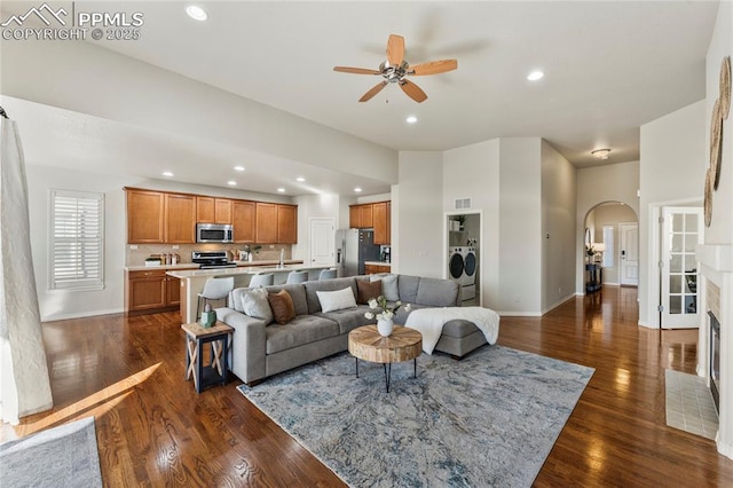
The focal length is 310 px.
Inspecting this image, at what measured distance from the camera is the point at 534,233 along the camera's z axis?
583 centimetres

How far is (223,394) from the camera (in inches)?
115

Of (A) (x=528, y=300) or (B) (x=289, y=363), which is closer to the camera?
(B) (x=289, y=363)

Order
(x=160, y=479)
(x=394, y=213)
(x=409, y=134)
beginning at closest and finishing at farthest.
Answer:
(x=160, y=479) < (x=409, y=134) < (x=394, y=213)

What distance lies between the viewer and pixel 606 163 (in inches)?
306

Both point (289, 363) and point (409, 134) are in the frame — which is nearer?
point (289, 363)

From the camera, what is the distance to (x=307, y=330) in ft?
11.4

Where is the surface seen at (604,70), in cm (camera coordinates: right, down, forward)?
(264, -193, 347)

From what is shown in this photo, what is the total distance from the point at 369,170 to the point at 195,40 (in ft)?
11.2

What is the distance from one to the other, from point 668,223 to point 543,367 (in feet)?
12.1

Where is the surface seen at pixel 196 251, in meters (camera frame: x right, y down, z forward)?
(-3.95, 0.17, 7.25)

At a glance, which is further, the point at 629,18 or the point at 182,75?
the point at 182,75

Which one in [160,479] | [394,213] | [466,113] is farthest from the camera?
[394,213]

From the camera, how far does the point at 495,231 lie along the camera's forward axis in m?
5.89

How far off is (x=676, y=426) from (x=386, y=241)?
5714mm

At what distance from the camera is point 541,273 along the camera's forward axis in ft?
19.1

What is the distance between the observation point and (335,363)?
11.7ft

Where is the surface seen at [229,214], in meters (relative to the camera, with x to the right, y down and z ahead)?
(-3.33, -0.71, 7.59)

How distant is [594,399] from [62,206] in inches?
327

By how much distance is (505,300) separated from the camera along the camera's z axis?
5871mm

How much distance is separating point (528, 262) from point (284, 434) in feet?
17.0

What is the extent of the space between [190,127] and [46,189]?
402 cm

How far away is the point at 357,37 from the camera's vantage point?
2875 millimetres
